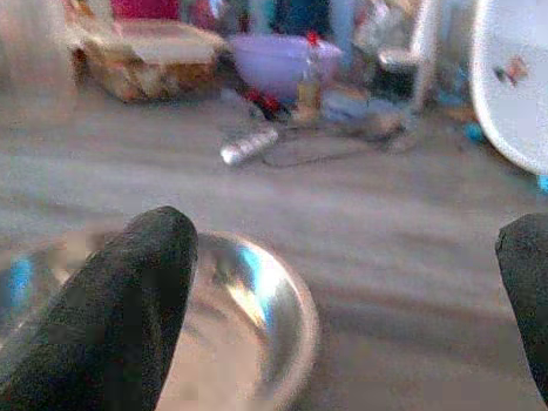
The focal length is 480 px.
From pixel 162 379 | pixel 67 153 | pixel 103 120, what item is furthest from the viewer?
pixel 103 120

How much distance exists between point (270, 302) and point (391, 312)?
6.5cm

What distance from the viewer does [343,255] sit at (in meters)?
0.282

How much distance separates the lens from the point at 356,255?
28.2 cm

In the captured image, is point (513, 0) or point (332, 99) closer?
point (513, 0)

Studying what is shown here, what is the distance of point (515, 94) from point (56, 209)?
371 millimetres

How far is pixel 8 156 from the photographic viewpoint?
378 millimetres

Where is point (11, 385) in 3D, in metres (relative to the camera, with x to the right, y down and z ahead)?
(-0.030, 0.021, 0.057)

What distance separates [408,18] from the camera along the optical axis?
1.928 ft

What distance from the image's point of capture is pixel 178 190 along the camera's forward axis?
13.48 inches

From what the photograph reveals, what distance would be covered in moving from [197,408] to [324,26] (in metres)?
0.596

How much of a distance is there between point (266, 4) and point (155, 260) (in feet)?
2.186

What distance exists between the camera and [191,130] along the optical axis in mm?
457

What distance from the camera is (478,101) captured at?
40.6cm

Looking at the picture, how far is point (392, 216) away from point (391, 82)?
0.313m

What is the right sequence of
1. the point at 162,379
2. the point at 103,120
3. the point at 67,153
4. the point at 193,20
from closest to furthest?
1. the point at 162,379
2. the point at 67,153
3. the point at 103,120
4. the point at 193,20

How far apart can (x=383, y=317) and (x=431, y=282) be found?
46 mm

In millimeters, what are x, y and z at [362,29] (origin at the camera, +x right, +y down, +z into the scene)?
(116, -231, 615)

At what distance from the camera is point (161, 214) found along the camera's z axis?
0.311 feet

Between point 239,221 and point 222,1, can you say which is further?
point 222,1

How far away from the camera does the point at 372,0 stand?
1.998 feet

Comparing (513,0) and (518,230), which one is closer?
(518,230)

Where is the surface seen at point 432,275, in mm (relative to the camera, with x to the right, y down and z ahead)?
(92, 40, 267)
